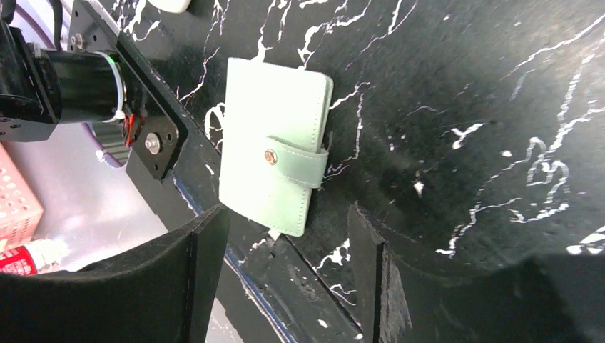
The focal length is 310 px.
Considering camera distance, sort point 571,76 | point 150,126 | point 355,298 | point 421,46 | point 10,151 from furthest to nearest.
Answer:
point 10,151, point 150,126, point 355,298, point 421,46, point 571,76

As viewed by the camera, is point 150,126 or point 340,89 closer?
point 340,89

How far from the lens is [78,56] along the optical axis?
0.26m

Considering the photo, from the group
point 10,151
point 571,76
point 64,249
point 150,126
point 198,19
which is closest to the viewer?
point 571,76

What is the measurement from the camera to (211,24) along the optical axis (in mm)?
221

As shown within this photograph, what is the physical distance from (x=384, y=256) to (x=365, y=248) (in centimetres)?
2.4

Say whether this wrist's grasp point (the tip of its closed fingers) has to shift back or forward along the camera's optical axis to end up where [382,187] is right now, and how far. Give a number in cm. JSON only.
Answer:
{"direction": "forward", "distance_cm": 2.7}

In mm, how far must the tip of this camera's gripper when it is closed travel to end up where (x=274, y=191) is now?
54

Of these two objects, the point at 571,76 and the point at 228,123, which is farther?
the point at 228,123

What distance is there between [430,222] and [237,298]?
187mm

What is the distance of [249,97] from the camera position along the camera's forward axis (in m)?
0.20

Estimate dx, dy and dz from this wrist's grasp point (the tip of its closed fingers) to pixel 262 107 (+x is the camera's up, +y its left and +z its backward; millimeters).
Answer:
(59, 18, -44)

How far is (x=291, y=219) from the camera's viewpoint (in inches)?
7.94

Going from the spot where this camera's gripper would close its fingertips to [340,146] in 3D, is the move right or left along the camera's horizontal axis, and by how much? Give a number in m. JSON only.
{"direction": "right", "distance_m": 0.030}

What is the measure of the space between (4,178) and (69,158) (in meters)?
0.22

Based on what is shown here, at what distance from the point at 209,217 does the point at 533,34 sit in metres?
0.15

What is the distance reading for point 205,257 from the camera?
0.11 meters

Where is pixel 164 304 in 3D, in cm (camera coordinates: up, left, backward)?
(-3.3, 3.5, -7.8)

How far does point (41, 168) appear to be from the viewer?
496 mm

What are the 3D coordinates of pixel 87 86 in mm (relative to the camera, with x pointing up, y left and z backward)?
(75, 182, -258)

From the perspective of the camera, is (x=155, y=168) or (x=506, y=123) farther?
(x=155, y=168)

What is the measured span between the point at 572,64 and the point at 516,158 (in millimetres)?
41

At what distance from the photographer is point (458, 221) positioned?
0.16 m

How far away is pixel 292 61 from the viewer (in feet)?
0.63

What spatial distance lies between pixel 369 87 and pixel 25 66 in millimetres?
244

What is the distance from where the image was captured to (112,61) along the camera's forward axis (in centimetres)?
27.8

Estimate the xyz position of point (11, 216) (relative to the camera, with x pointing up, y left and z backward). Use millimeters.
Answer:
(-69, 485, -509)
